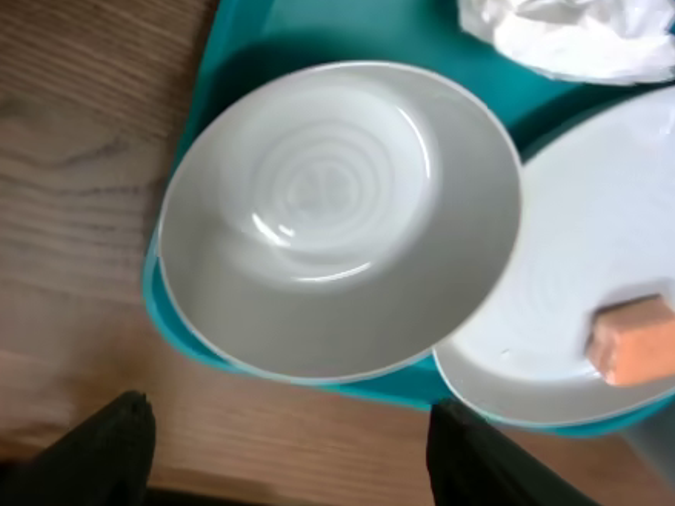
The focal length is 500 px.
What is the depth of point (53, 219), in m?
0.199
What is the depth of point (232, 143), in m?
0.178
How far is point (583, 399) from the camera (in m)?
0.277
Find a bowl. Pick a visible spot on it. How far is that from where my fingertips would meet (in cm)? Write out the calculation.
Where the fingertips would meet: pixel (287, 416), depth: about 9.5 cm
Bowl: pixel (340, 223), depth: about 20.7 cm
Ahead = object depth - fingertip depth = 20.7 - 9.5 = 11.2 cm
Right of the fingertips: about 2.1 cm
Down from the fingertips: about -4.0 cm
Straight-line distance = sqrt(ahead^2 + right^2 + down^2) = sqrt(11.2^2 + 2.1^2 + (-4.0)^2) = 12.1 cm
